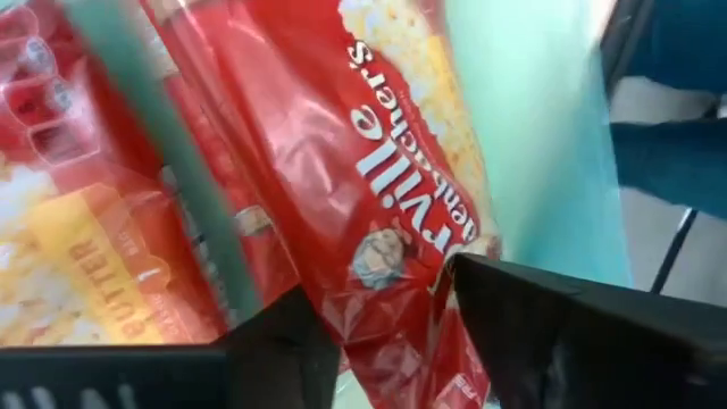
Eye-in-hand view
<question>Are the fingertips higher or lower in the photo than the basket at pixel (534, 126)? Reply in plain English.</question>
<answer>In the photo, the fingertips appear lower than the basket at pixel (534, 126).</answer>
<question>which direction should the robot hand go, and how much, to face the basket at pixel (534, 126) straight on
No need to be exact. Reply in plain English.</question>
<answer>You'd go 8 cm right and 3 cm up.</answer>
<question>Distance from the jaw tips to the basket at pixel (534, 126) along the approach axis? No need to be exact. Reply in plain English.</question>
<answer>I'd say 10 cm.</answer>
